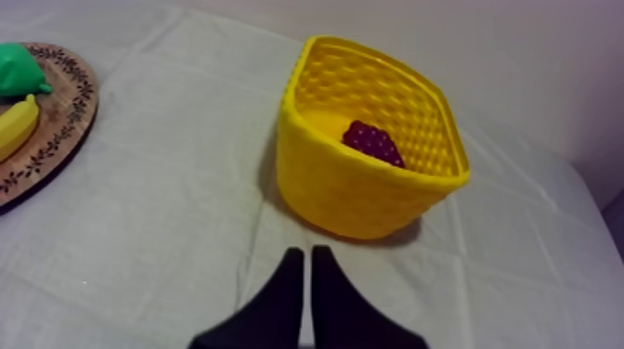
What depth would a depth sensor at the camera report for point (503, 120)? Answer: 0.688 m
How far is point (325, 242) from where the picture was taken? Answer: 0.333 m
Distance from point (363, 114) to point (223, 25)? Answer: 0.297 m
